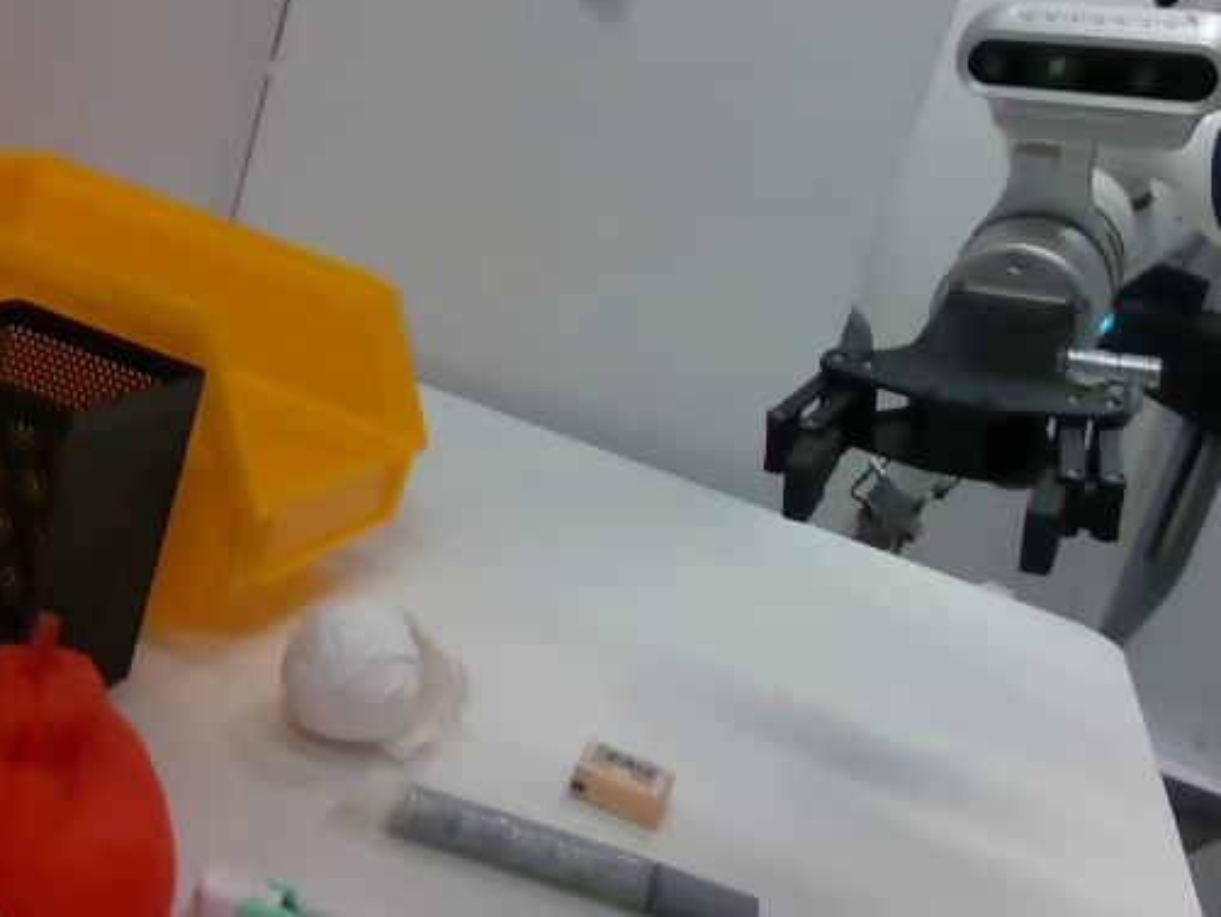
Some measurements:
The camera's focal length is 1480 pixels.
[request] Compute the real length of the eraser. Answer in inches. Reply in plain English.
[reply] Roughly 1.3 inches at its longest.
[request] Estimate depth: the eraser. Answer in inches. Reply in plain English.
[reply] Estimated at 19.6 inches.
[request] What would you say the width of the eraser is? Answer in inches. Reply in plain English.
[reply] Somewhere near 0.8 inches.
